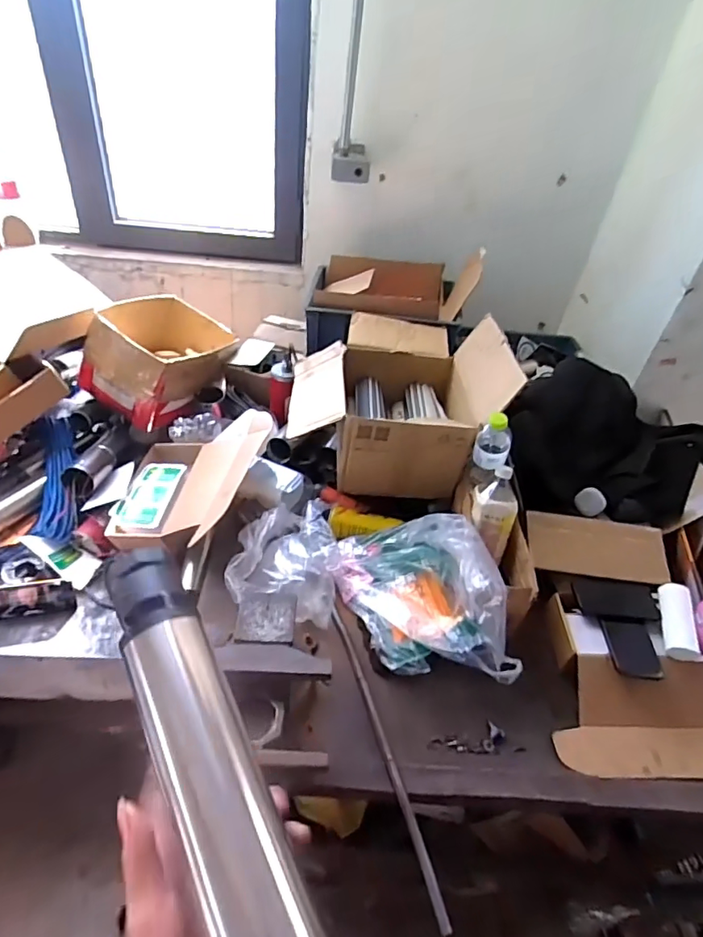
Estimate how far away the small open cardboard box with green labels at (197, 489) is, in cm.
110.5
